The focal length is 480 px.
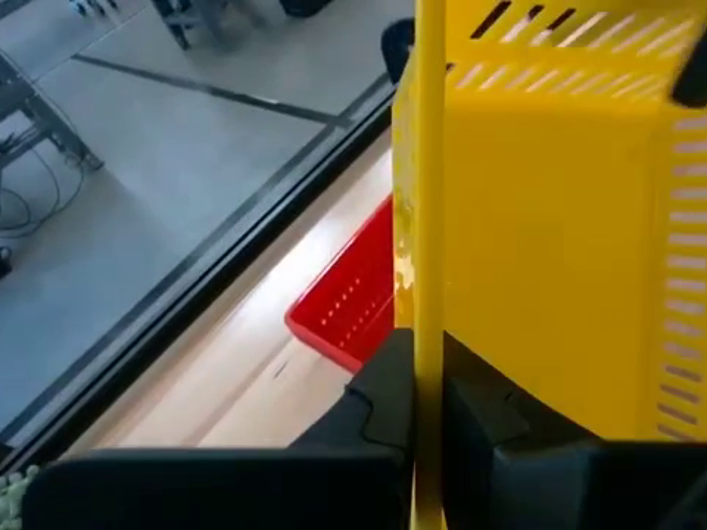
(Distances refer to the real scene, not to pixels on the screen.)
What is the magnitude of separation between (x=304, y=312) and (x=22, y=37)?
4.849 meters

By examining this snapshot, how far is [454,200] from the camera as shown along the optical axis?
7.08 inches

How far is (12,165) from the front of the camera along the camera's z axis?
2974 mm

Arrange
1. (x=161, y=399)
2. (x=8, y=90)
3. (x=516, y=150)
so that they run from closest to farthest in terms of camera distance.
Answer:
(x=516, y=150) → (x=161, y=399) → (x=8, y=90)

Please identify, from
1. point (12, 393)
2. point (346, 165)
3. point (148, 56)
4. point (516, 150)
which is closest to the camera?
point (516, 150)

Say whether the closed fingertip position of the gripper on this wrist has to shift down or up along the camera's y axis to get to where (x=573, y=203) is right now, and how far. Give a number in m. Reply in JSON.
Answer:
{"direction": "up", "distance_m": 0.044}

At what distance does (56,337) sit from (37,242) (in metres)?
0.841

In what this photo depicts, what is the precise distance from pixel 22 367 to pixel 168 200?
0.960m

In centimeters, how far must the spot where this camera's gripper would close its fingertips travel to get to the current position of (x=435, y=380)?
2.7

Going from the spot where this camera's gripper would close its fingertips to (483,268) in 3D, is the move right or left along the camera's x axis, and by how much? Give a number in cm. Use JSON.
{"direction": "right", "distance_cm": 3.4}

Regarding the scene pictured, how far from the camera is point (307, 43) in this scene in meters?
3.125

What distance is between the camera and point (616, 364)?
18.9 centimetres

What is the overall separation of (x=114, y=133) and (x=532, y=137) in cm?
348.7

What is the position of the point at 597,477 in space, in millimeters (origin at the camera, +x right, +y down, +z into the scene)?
(19, 16, 35)

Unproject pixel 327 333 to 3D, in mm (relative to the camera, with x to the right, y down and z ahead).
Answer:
(-16, 44, 308)

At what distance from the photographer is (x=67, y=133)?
2.936 meters

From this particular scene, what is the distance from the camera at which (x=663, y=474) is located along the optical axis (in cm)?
3.4

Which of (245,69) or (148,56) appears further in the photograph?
(148,56)

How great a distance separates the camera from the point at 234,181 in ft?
7.696

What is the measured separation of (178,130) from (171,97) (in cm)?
48.4

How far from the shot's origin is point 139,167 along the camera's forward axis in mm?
2770

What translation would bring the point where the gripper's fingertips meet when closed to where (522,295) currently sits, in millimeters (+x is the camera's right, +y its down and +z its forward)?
(50, -8, 76)

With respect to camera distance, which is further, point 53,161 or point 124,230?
point 53,161

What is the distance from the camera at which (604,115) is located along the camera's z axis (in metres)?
0.185

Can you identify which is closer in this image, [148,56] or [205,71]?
[205,71]

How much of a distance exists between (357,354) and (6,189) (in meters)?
3.290

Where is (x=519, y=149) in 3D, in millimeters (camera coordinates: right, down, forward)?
(64, -45, 182)
